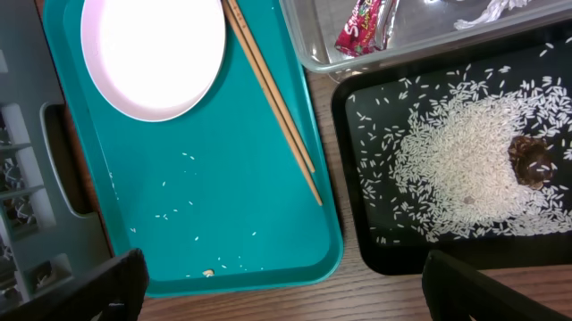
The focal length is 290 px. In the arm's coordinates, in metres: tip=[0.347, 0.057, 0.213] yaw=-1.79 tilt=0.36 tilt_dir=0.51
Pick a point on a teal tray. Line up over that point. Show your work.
Teal tray: pixel (231, 205)
Spot straight below the gripper: (334, 160)
Gap right in the picture: about -0.117 m
Gap up in the picture: about -0.060 m
Picture right, in the arm's axes = (cos(yaw), sin(yaw)) = (cos(-1.79), sin(-1.79)) = (-0.217, -0.976)
Picture up, in the arm's axes = (-sin(yaw), cos(yaw)) = (0.976, -0.217)
Move = gap right * picture right + gap up * picture up = -0.117 * (-0.217, -0.976) + (-0.060) * (0.976, -0.217) = (-0.033, 0.127) m
Target = tip + move = (0.347, 0.057) + (-0.033, 0.127) = (0.314, 0.184) m
Length of the move = sqrt((-0.033)^2 + 0.127^2) = 0.131 m
Already lined up (within 0.02 m)? 0.131 >= 0.02, so no
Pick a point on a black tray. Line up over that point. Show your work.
Black tray: pixel (352, 178)
Spot straight below the gripper: (334, 160)
Gap right in the picture: about 0.019 m
Gap up in the picture: about -0.018 m
Picture right, in the arm's axes = (cos(yaw), sin(yaw)) = (cos(-1.79), sin(-1.79)) = (-0.217, -0.976)
Picture up, in the arm's axes = (-sin(yaw), cos(yaw)) = (0.976, -0.217)
Move = gap right * picture right + gap up * picture up = 0.019 * (-0.217, -0.976) + (-0.018) * (0.976, -0.217) = (-0.022, -0.015) m
Target = tip + move = (0.347, 0.057) + (-0.022, -0.015) = (0.325, 0.042) m
Length of the move = sqrt((-0.022)^2 + (-0.015)^2) = 0.027 m
Already lined up (within 0.02 m)? 0.027 >= 0.02, so no
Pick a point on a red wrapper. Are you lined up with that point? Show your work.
Red wrapper: pixel (363, 26)
Spot straight below the gripper: (334, 160)
Gap right in the picture: about 0.023 m
Gap up in the picture: about 0.127 m
Picture right, in the arm's axes = (cos(yaw), sin(yaw)) = (cos(-1.79), sin(-1.79)) = (-0.217, -0.976)
Picture up, in the arm's axes = (-sin(yaw), cos(yaw)) = (0.976, -0.217)
Move = gap right * picture right + gap up * picture up = 0.023 * (-0.217, -0.976) + 0.127 * (0.976, -0.217) = (0.119, -0.050) m
Target = tip + move = (0.347, 0.057) + (0.119, -0.050) = (0.466, 0.007) m
Length of the move = sqrt(0.119^2 + (-0.050)^2) = 0.129 m
Lined up (within 0.02 m)? 0.129 >= 0.02, so no
